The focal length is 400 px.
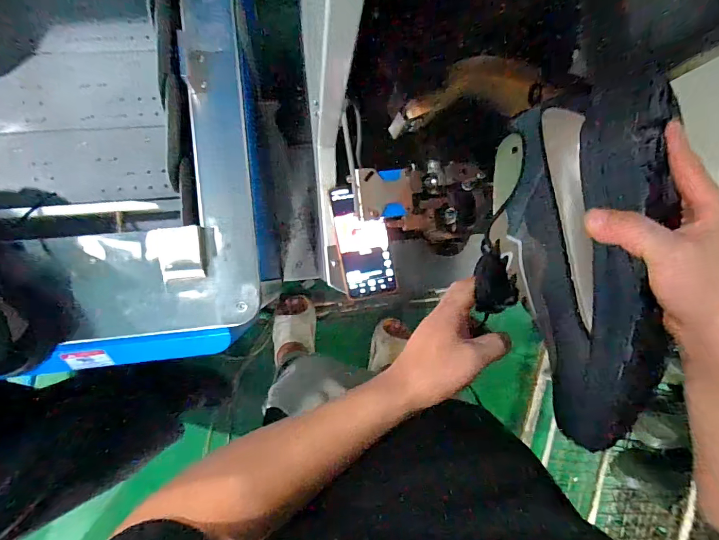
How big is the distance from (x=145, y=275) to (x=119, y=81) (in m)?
0.336

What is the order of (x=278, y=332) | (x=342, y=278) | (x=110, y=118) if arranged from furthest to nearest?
(x=278, y=332)
(x=110, y=118)
(x=342, y=278)

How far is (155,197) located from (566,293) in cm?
66.2

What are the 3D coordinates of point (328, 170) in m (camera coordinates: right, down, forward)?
(-0.045, -0.143, 0.583)

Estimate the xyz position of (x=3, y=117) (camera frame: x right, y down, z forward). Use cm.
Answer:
(-59.3, -25.4, 67.4)

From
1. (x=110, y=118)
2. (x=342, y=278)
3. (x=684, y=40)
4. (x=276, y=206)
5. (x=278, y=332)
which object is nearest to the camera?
(x=684, y=40)

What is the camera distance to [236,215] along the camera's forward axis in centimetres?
64.5

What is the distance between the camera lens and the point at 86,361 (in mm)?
683

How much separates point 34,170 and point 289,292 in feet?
2.432

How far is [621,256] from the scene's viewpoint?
317mm

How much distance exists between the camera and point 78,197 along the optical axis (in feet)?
2.327

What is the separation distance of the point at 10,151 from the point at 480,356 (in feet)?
2.649

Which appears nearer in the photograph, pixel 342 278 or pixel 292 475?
pixel 292 475

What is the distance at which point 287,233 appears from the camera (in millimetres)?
1234

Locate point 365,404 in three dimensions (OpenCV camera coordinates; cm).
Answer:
(0.5, 11.6, 35.1)

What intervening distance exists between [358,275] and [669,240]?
386 mm

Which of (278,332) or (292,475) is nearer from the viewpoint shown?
(292,475)

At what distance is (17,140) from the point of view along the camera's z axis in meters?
0.672

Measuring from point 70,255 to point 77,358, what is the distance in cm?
17.9

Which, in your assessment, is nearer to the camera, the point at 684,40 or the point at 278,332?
the point at 684,40

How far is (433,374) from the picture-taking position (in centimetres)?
35.9

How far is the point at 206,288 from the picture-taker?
2.083ft

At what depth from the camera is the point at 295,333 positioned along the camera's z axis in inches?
52.63
